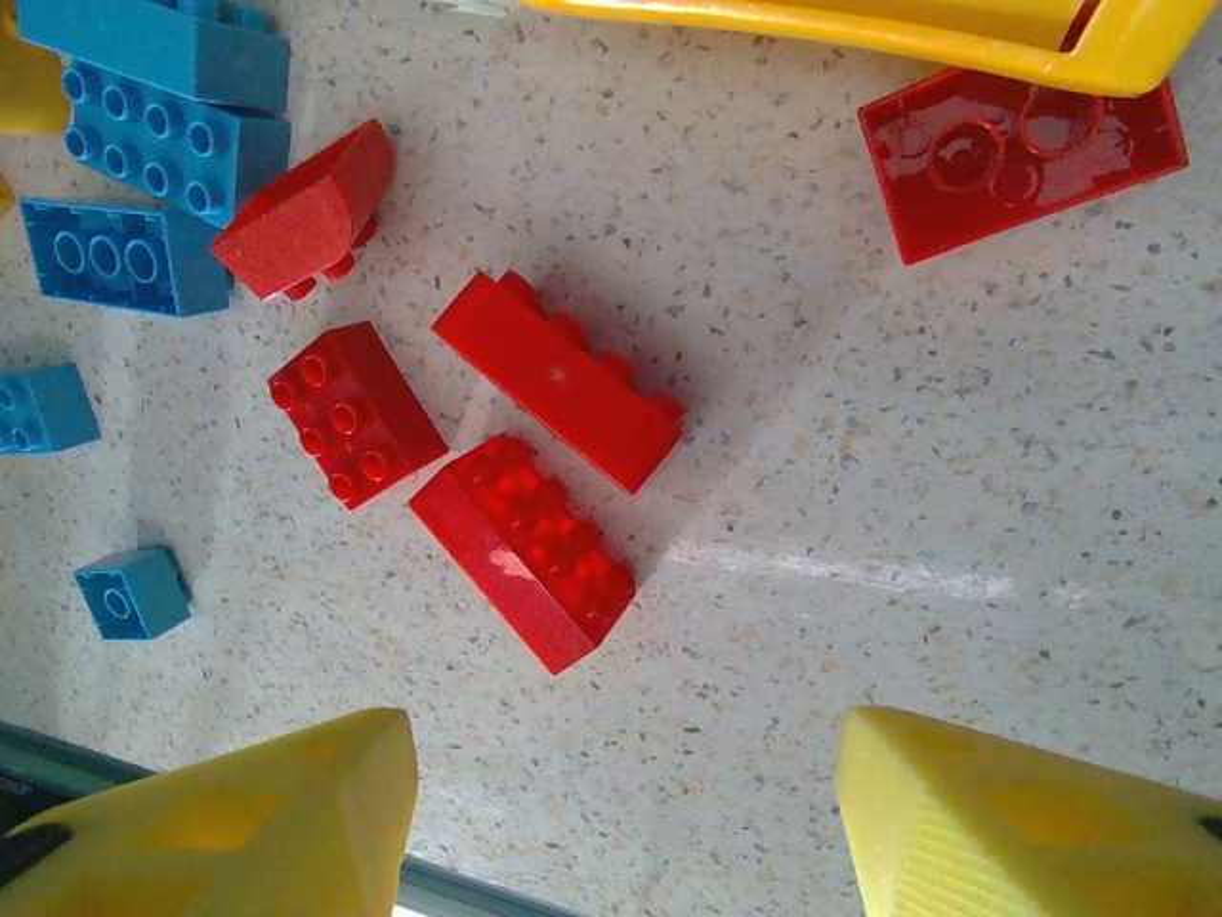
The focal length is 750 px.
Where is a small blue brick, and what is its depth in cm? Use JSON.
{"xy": [134, 591], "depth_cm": 28.6}
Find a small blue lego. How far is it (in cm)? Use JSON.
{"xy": [142, 258], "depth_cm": 23.1}
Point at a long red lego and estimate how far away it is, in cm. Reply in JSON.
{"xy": [503, 516], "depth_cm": 20.2}
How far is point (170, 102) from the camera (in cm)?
20.6
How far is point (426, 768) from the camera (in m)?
0.290
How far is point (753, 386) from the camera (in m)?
0.192
